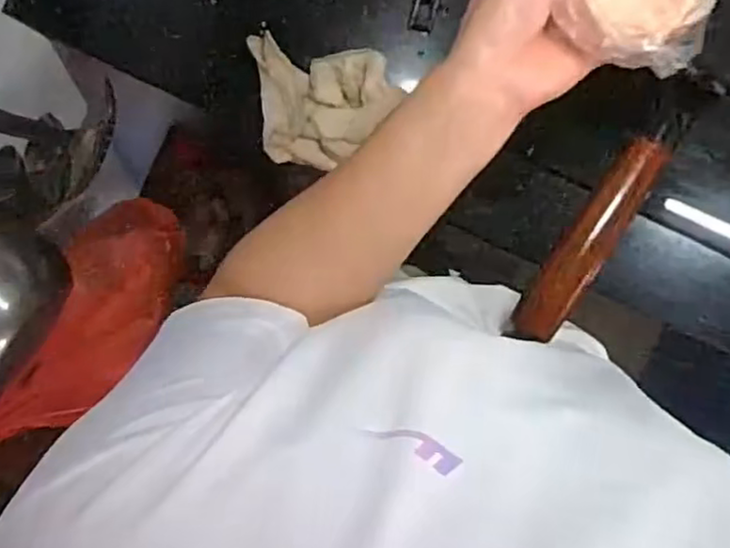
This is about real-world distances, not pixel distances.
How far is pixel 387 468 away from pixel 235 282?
193 millimetres

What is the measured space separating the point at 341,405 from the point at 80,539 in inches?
4.46

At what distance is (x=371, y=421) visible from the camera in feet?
0.901

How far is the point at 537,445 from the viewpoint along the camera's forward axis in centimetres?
30.8

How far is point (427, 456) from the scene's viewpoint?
10.58 inches

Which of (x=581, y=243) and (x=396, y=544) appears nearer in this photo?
(x=396, y=544)

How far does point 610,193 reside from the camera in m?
0.472

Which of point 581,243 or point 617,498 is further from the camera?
point 581,243

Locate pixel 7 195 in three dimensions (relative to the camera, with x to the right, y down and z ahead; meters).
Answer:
(-0.271, -0.059, 0.479)

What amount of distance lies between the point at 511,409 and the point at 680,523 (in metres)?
0.078

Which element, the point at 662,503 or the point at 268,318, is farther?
the point at 268,318

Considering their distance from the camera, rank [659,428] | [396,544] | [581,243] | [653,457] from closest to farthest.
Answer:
1. [396,544]
2. [653,457]
3. [659,428]
4. [581,243]

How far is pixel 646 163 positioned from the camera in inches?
18.52

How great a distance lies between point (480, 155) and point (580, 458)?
16.3 centimetres

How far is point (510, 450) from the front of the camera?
297 millimetres

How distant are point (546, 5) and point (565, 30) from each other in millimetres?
18

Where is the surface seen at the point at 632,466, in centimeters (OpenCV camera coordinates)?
(11.8, 8.7, 32.4)

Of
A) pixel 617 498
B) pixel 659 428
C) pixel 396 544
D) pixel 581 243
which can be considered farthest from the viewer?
pixel 581 243

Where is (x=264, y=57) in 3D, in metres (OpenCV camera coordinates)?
(-0.096, -0.201, 0.617)

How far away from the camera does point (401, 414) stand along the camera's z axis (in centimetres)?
28.4

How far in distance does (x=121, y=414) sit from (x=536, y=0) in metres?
0.285

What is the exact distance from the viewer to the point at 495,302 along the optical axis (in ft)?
1.711

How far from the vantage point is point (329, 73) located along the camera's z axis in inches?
24.41
